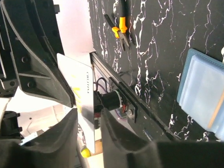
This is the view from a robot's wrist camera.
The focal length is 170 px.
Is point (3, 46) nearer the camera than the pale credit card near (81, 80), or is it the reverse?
the pale credit card near (81, 80)
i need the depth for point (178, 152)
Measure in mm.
33 millimeters
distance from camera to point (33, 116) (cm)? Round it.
47 centimeters
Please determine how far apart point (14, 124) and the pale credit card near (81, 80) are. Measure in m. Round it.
0.41 meters
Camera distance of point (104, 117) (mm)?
115 millimeters
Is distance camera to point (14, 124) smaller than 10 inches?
no
